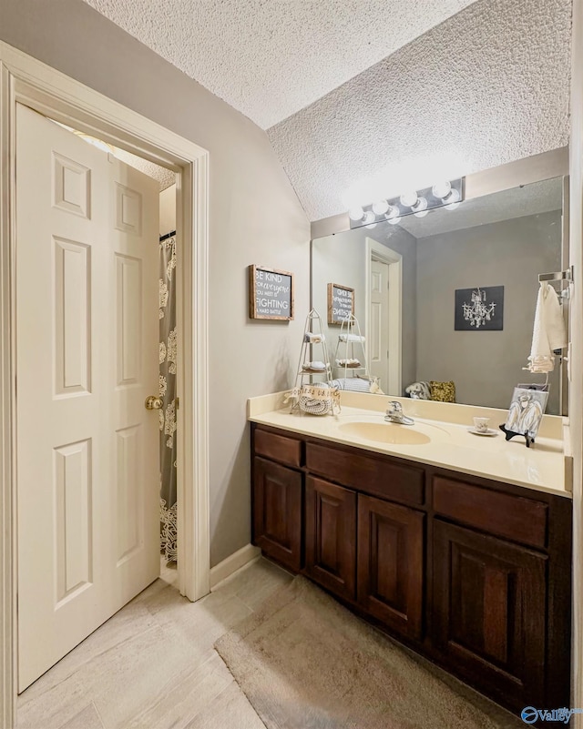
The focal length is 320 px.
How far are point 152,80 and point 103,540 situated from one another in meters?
1.95

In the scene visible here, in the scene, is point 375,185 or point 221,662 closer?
point 221,662

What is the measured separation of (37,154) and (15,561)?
137 cm

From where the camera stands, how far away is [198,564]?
1.55 meters

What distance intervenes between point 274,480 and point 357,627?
2.36ft

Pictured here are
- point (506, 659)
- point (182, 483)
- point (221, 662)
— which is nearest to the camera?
point (506, 659)

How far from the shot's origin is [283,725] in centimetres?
104

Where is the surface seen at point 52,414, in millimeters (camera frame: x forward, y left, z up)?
(1204, 895, -188)

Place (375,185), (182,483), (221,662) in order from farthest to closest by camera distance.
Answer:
(375,185) → (182,483) → (221,662)

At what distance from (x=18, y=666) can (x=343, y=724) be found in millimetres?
1126

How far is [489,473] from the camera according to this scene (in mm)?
1031

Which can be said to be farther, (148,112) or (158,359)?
(158,359)

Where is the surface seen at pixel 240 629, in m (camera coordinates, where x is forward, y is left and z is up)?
(1.39, 0.22, -1.14)

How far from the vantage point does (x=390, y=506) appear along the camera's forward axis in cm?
127

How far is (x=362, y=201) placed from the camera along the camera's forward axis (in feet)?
6.32

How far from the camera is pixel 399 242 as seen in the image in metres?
1.85

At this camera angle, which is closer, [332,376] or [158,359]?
[158,359]

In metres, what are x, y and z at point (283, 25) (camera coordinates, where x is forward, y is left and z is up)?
(1.25, 0.03, 1.32)

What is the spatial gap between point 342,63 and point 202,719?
8.44 feet

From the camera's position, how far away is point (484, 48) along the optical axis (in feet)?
4.10

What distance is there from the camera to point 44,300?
1.17 meters

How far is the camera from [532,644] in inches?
38.5

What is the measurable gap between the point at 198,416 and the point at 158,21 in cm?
158
